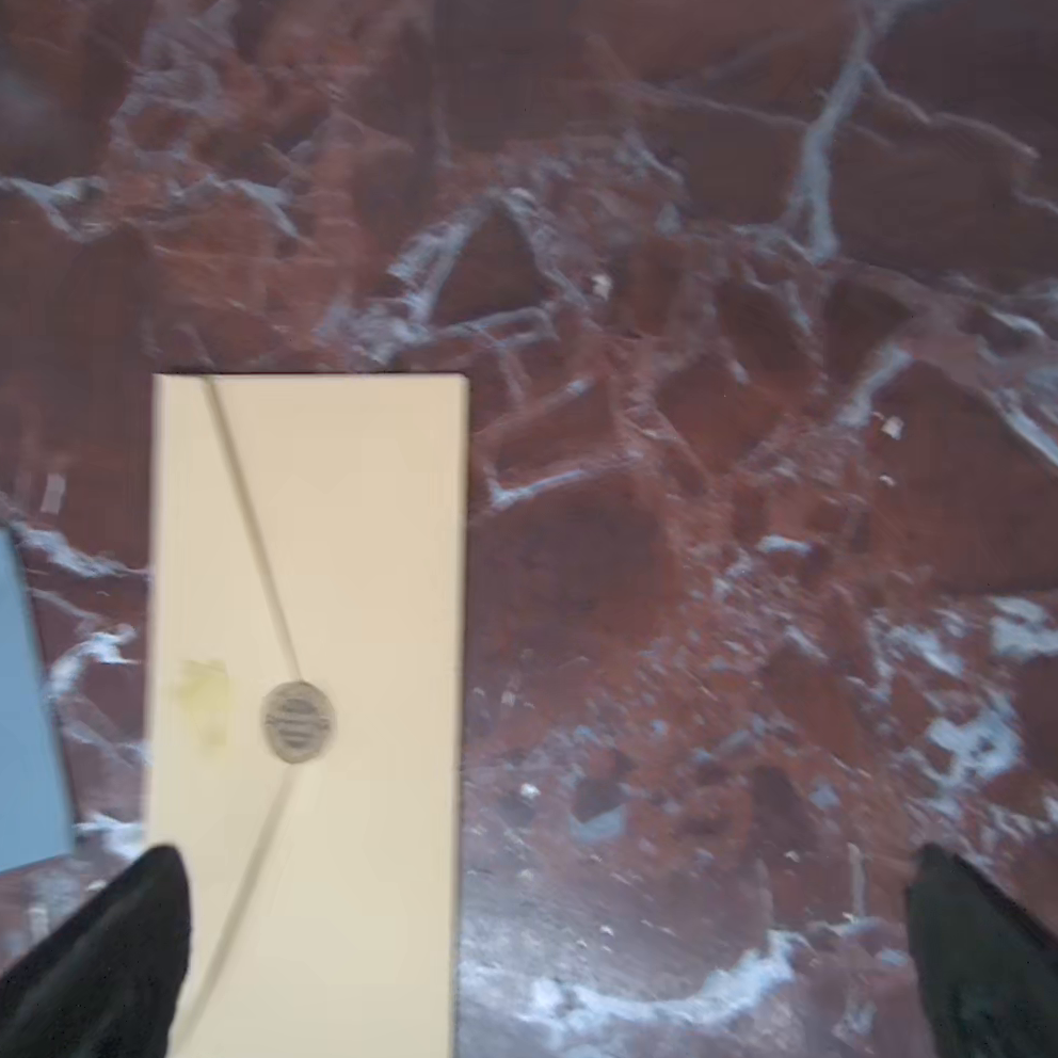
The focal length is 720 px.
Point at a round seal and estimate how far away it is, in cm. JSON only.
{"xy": [292, 710], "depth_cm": 24.8}
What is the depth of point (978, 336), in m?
0.23
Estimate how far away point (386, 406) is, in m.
0.25
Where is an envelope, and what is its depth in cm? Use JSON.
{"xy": [321, 844], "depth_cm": 24.4}
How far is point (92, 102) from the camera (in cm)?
26.9
